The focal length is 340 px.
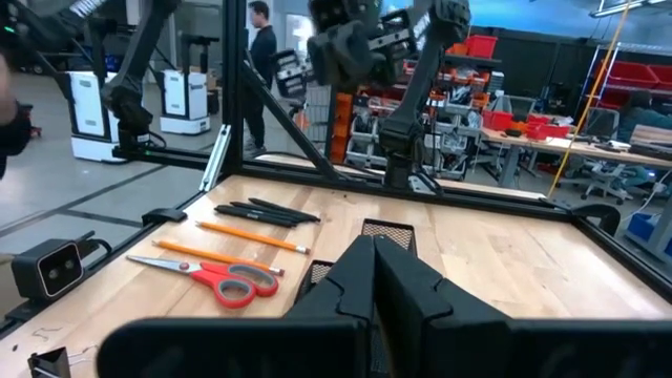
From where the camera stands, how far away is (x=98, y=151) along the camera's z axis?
3.176 metres

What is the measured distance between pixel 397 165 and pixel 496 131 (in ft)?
6.117

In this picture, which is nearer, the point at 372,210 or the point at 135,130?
the point at 372,210

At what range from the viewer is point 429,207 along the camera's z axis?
695 mm

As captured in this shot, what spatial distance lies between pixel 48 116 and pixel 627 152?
6.233 m

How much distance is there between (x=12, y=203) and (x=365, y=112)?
2.540 m

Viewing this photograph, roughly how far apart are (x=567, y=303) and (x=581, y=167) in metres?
3.935

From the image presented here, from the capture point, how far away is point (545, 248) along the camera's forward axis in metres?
0.577

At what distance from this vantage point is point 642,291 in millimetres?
481

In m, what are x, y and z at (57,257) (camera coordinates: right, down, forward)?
(-0.279, 0.066, 0.333)

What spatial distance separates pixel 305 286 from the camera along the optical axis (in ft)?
1.218

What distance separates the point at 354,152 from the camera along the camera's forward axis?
252.3cm

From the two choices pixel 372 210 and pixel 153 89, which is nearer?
pixel 372 210

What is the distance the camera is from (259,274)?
0.410 meters

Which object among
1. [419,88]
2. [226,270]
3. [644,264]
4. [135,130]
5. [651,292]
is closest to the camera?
[226,270]

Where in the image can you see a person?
[258,48]

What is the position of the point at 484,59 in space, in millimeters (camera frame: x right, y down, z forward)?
(927, -837, 2135)

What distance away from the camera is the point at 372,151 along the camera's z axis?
2.503 metres
